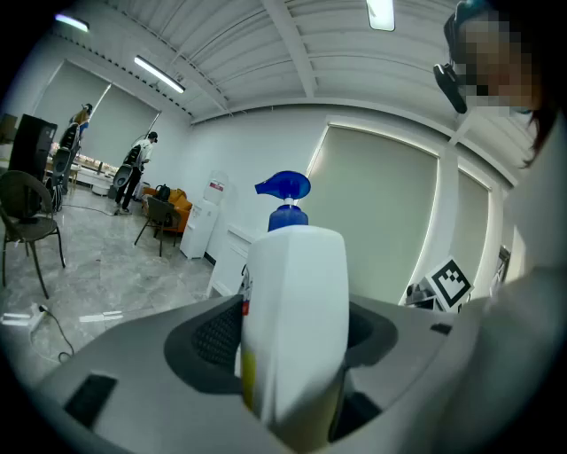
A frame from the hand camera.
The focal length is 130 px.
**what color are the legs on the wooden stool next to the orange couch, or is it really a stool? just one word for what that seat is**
chair

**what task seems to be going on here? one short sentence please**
a gripper seems to be picking up or placing a pump container.

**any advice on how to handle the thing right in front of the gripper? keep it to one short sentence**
grip it around the body and keep it upright so the pump doesn't get pressed.

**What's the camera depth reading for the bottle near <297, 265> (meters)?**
0.07 m

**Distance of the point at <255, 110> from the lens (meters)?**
2.14 m

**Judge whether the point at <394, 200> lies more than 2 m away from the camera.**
no

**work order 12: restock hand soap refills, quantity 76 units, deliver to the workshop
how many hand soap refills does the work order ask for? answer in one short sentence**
it asks for 76 units.

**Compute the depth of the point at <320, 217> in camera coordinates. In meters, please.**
1.55 m

